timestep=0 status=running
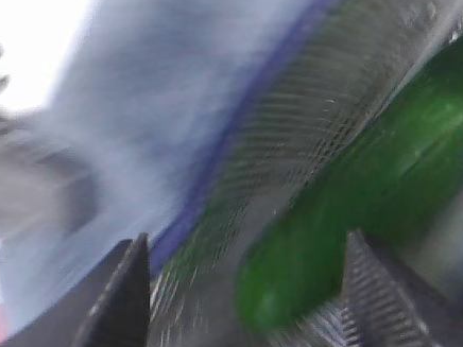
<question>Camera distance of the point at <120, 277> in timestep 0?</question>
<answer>98mm</answer>
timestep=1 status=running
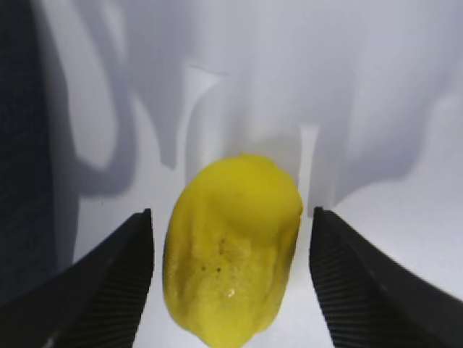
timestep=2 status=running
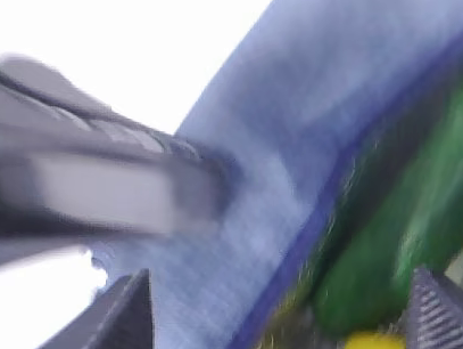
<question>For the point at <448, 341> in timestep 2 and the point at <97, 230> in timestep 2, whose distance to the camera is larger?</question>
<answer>the point at <97, 230> in timestep 2</answer>
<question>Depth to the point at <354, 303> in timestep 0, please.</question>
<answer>110mm</answer>
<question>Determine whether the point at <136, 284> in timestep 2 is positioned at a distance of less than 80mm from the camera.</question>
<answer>no</answer>
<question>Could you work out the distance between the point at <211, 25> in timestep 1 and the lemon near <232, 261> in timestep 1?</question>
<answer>86mm</answer>
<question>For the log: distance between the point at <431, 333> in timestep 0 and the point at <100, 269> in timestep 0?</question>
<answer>60mm</answer>
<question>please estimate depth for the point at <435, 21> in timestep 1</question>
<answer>112mm</answer>
